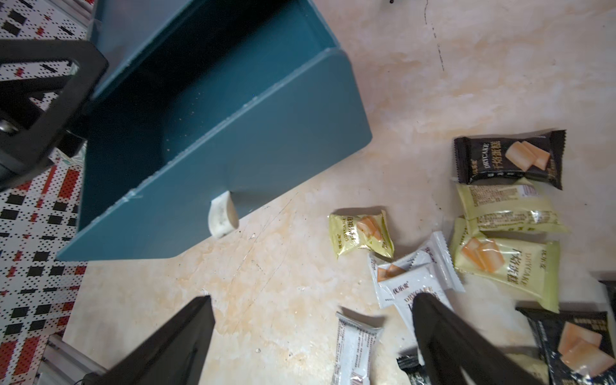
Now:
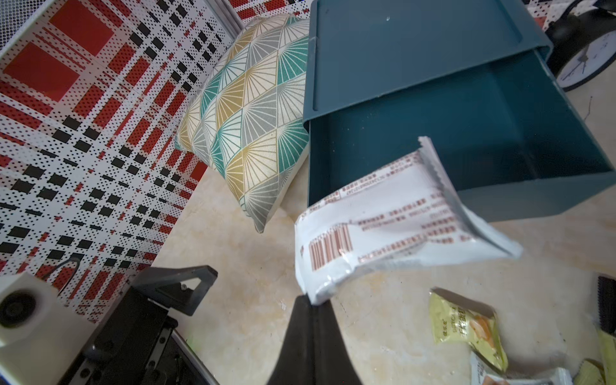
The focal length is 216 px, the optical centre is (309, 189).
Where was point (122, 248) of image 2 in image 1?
[27, 308]
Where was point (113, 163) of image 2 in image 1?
out of view
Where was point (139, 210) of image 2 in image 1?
[36, 258]
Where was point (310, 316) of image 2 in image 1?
on the gripper
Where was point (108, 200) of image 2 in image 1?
out of view
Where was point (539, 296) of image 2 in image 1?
[415, 179]
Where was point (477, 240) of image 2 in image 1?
moved
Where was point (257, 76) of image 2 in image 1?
hidden
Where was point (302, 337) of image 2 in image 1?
on the gripper
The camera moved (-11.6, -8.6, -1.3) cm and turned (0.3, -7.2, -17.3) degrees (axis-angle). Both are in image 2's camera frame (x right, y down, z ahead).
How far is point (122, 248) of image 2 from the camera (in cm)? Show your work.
Same point in image 1: (27, 308)
Lens distortion: small, but non-square pixels can throw off triangulation
Estimated depth ≈ 57.2 cm
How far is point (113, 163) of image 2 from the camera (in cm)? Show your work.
Same point in image 1: out of view, so can't triangulate
Estimated depth ≈ 52.1 cm
